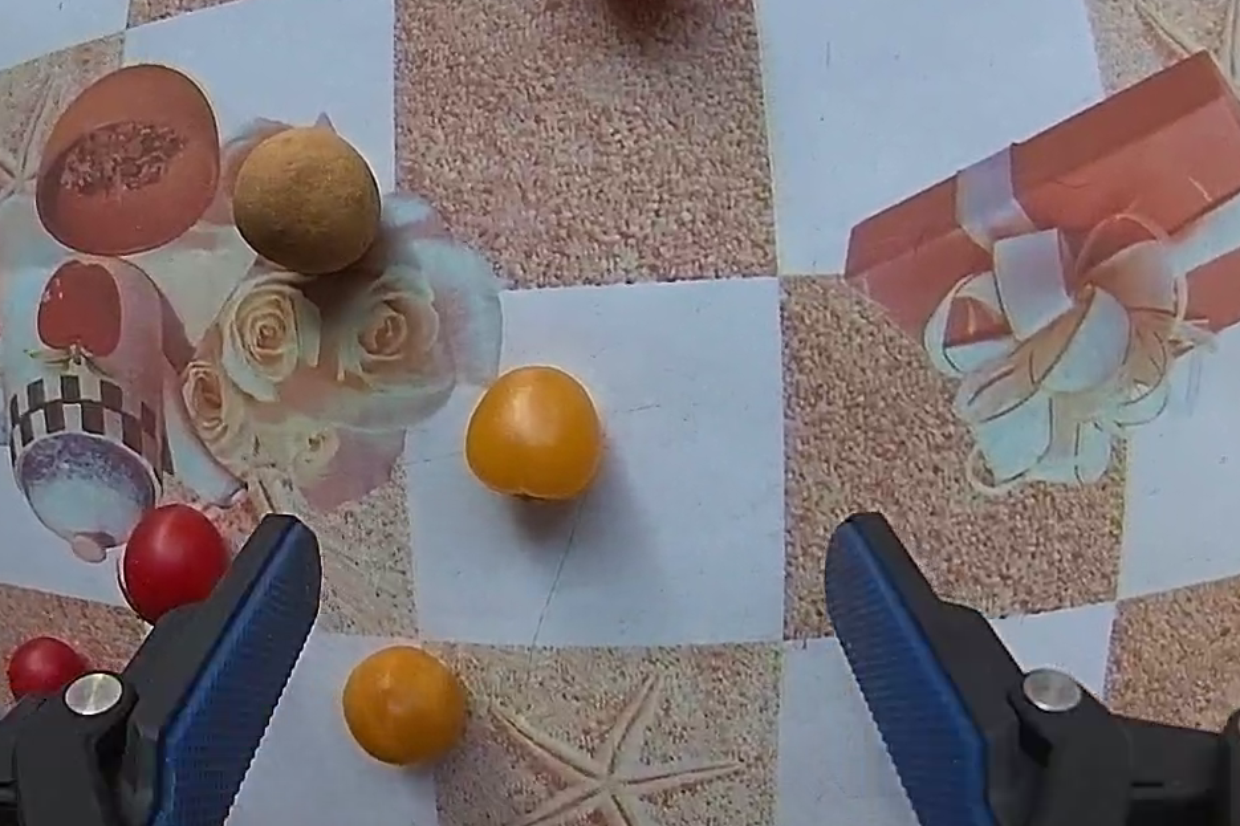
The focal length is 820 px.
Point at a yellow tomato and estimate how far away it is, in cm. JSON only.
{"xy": [532, 435], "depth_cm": 12.2}
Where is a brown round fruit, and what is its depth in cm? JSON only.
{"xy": [307, 202], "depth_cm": 12.4}
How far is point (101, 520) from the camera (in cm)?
15.3
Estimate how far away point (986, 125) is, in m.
0.127
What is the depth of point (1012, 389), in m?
0.126
